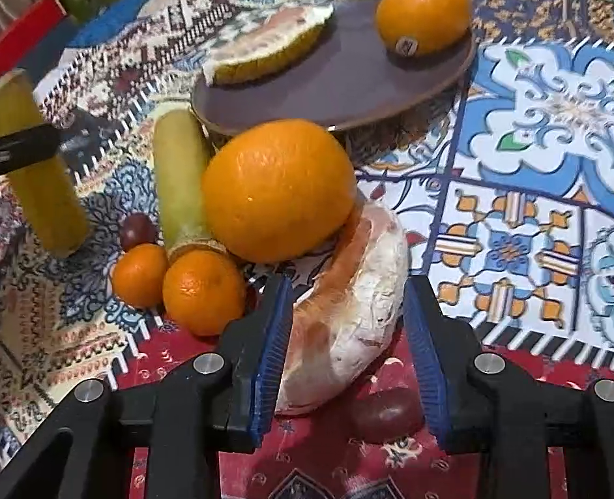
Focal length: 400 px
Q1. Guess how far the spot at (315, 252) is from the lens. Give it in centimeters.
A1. 18.4 centimetres

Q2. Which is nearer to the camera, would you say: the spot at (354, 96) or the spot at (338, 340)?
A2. the spot at (338, 340)

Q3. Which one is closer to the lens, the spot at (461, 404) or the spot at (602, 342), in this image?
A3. the spot at (461, 404)

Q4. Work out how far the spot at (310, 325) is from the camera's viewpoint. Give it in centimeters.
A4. 15.1 centimetres

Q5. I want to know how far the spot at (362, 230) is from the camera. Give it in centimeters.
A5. 16.7 centimetres

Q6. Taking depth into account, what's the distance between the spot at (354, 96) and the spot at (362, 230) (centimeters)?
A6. 10.7 centimetres

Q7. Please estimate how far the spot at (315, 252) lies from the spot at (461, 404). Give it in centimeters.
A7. 12.0 centimetres

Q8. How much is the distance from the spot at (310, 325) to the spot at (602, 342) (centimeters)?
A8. 12.2 centimetres

